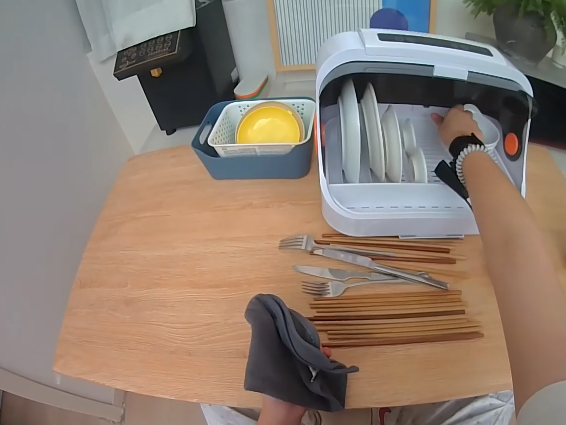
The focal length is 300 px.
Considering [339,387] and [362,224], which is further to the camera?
[362,224]

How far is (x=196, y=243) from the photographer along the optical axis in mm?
550

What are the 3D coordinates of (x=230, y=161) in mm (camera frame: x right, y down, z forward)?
(-107, -105, 608)

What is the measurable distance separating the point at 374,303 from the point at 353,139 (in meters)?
0.240

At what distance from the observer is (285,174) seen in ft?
1.985

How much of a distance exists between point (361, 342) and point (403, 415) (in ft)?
1.790

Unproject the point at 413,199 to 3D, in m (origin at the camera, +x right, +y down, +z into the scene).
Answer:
(0.223, -0.029, 0.487)

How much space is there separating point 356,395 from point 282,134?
0.505 metres

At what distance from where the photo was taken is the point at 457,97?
1.849 feet

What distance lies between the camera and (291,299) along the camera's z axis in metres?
0.447

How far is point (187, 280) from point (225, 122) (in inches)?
13.67

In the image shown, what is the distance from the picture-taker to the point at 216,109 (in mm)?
655

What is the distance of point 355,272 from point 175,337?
30.8cm

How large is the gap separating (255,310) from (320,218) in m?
0.243

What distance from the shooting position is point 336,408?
1.030 feet

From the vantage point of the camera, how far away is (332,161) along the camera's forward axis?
0.561 meters

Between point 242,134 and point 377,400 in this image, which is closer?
point 377,400

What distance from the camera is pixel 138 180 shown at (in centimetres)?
69.4

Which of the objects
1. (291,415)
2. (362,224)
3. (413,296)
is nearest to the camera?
(291,415)

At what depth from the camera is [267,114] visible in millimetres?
620

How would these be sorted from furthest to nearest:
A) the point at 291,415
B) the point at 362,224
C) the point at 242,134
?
the point at 242,134 > the point at 362,224 > the point at 291,415

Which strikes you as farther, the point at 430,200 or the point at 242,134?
the point at 242,134

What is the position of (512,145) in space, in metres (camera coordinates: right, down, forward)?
(0.411, -0.145, 0.431)
